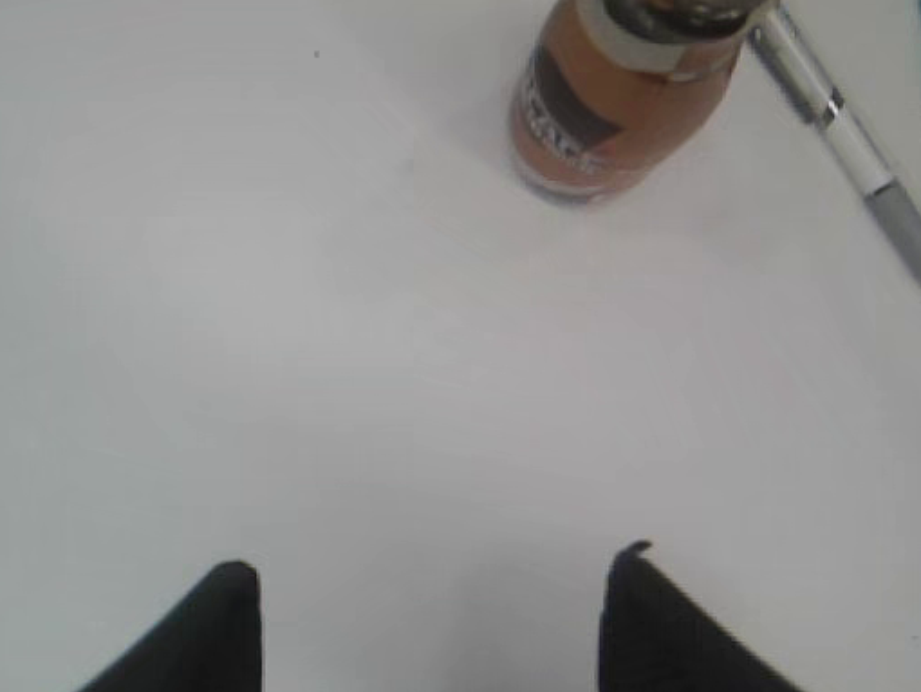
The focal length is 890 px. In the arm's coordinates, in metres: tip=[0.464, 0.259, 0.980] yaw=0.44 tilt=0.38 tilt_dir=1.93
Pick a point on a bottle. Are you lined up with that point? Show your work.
Bottle: pixel (632, 62)
Going straight down, the gripper lands at: (405, 476)
Offset right in the image ≈ 0.056 m
Offset up in the image ≈ 0.116 m
Image right, in the arm's axes = (cos(yaw), sin(yaw)) = (cos(0.44), sin(0.44)) = (0.905, 0.426)
Image up, in the arm's axes = (-sin(yaw), cos(yaw)) = (-0.426, 0.905)
Move = offset right × image right + offset up × image up = 0.056 × (0.905, 0.426) + 0.116 × (-0.426, 0.905) = (0.001, 0.129) m
Target = tip + move = (0.464, 0.259) + (0.001, 0.129) = (0.465, 0.388) m
Distance to move = √(0.001² + 0.129²) = 0.129 m
Lined up (within 0.02 m)? 0.129 ≥ 0.02, so no
